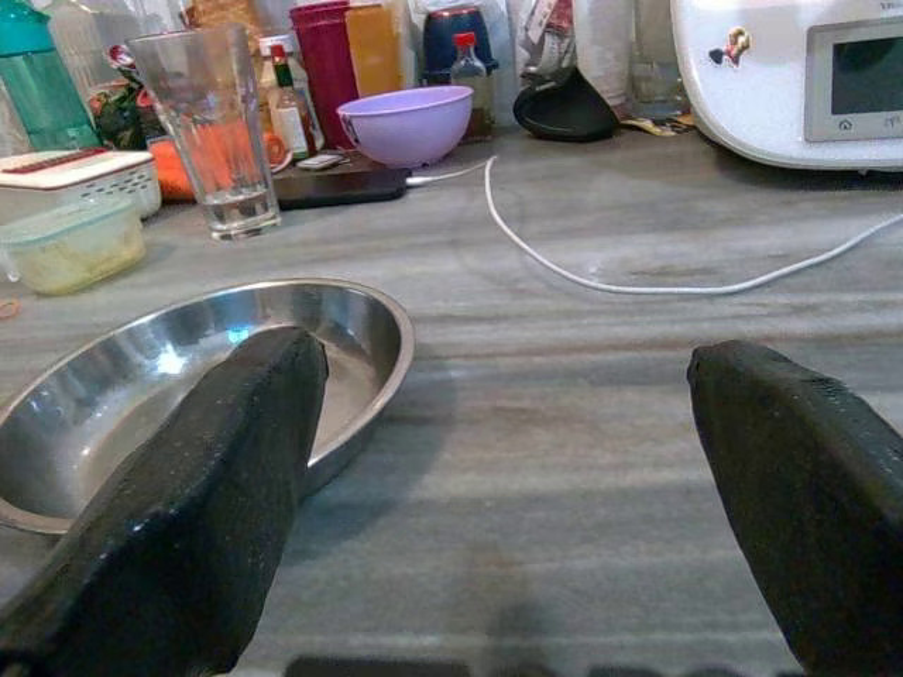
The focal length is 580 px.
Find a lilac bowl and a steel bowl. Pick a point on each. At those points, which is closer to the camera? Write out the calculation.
Lilac bowl: pixel (405, 127), depth ≈ 55.2 cm
Steel bowl: pixel (102, 401), depth ≈ 24.7 cm
Compare the depths: 24.7 < 55.2
Closer: steel bowl
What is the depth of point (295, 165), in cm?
67.4
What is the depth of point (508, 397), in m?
0.236
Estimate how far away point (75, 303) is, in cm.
39.5
